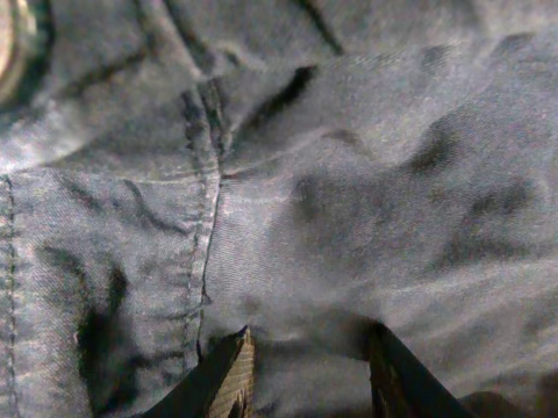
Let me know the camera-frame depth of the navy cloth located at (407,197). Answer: approximately 9.2 centimeters
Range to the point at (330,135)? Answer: approximately 8.4 centimeters
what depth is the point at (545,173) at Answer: approximately 9.3 centimeters
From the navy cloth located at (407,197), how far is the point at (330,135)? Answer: approximately 2.6 centimeters
